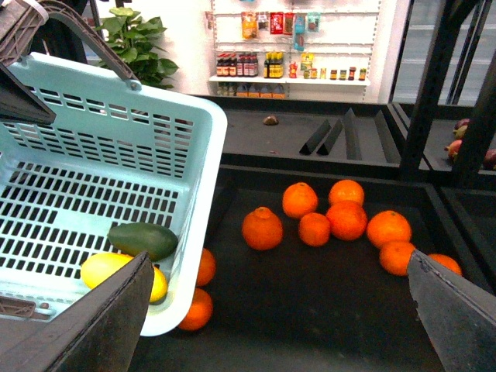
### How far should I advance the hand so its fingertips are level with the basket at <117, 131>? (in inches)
Approx. 14.3 inches

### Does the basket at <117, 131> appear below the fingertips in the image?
No

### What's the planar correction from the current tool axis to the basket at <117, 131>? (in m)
Left 0.204 meters, then down 0.084 meters

